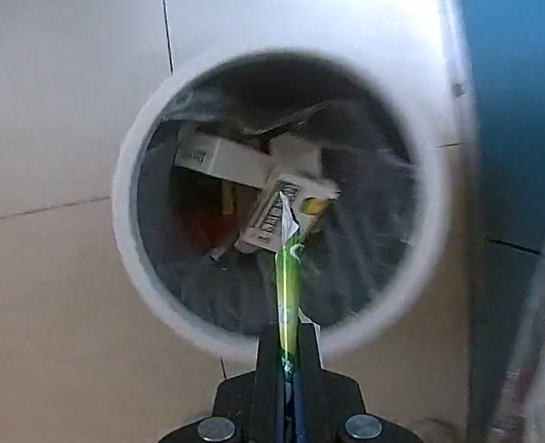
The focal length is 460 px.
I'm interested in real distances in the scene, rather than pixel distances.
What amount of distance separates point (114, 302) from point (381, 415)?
1.409ft

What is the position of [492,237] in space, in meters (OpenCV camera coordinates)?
(0.273, 0.020, 0.518)

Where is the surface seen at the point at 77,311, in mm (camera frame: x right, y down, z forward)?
(-253, 117, 546)

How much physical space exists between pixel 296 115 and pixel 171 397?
41.5 cm

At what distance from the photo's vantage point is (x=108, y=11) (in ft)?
1.638

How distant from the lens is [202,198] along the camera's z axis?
0.459 m

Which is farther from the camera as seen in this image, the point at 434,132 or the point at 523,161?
the point at 434,132

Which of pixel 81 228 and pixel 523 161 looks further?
pixel 81 228

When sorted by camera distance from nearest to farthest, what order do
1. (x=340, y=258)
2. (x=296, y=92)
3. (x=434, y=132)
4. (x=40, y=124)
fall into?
(x=296, y=92) < (x=340, y=258) < (x=40, y=124) < (x=434, y=132)

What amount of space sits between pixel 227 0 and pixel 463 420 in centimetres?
74.4

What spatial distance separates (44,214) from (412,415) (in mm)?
616

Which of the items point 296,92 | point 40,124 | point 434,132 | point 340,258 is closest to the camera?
point 296,92

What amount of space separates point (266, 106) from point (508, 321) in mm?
390

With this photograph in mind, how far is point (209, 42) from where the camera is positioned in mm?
526

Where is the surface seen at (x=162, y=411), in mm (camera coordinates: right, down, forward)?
(-155, 265, 586)

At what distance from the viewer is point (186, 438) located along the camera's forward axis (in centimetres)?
7.4

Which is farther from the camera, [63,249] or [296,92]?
[63,249]

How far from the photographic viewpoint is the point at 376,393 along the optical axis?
0.640 metres

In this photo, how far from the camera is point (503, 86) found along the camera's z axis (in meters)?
0.439

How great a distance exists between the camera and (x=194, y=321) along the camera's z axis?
31.8 cm

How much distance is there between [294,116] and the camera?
0.404 metres

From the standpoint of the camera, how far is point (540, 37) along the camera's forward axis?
35.8 cm

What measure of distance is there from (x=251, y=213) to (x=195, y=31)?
24.7 cm
